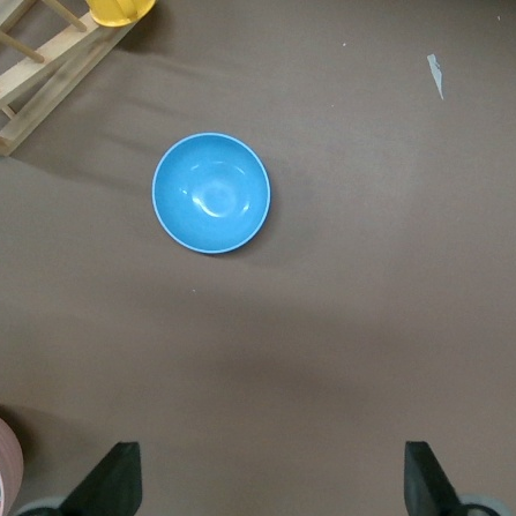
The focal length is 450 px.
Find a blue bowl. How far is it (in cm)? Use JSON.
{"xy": [210, 181], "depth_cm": 53.7}
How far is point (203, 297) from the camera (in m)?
0.573
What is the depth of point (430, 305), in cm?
57.0
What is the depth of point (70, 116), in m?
0.545
